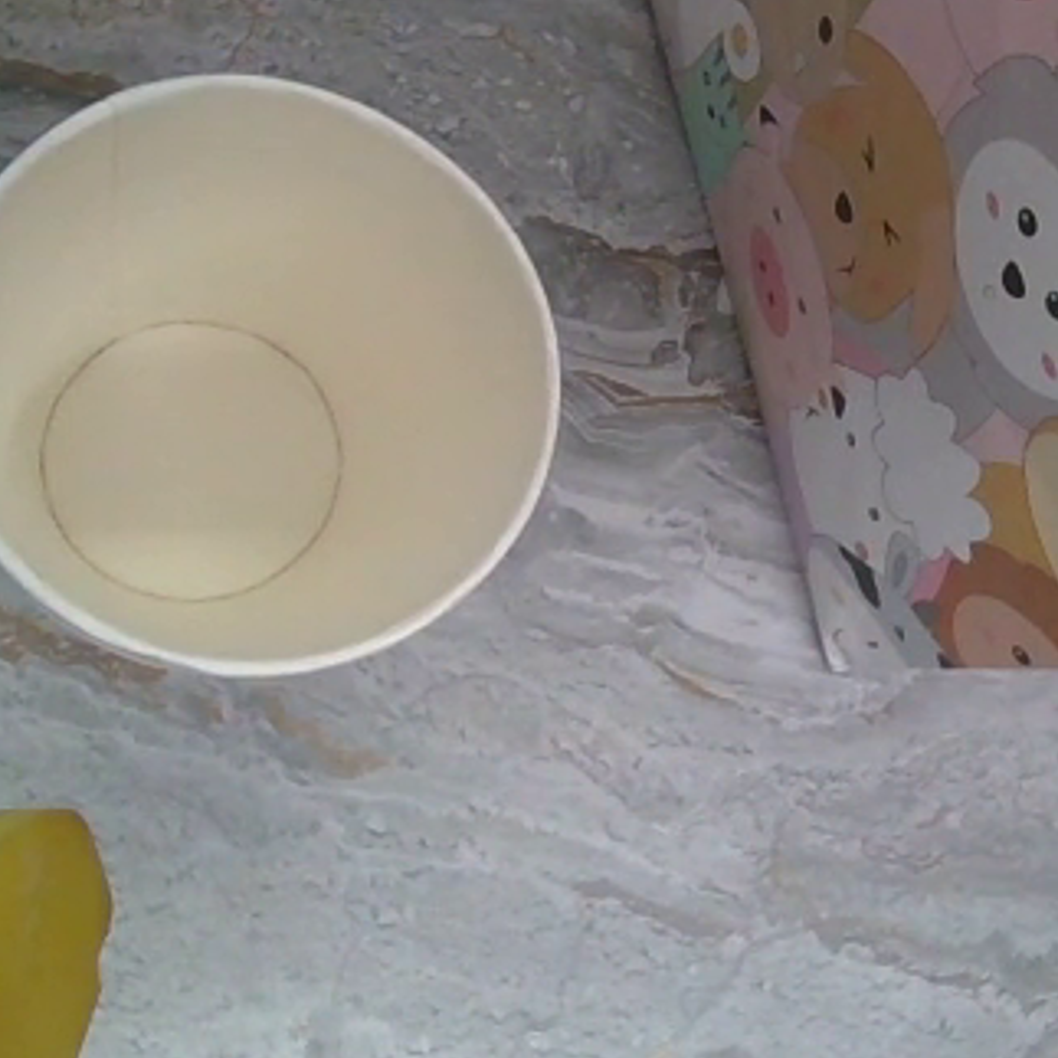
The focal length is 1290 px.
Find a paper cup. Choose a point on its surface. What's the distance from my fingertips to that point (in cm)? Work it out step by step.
Where the fingertips would meet: pixel (738, 875), depth ~ 9.3 cm
Paper cup: pixel (240, 342), depth ~ 28.5 cm
Ahead = object depth - fingertip depth = 28.5 - 9.3 = 19.2 cm
Right of the fingertips ~ -10.8 cm
Down from the fingertips ~ -4.6 cm
Straight-line distance = sqrt(ahead**2 + right**2 + down**2) = sqrt(19.2**2 + (-10.8)**2 + (-4.6)**2) = 22.5 cm
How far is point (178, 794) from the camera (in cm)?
28.5
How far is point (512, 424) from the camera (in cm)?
21.1
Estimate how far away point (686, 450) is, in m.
0.358
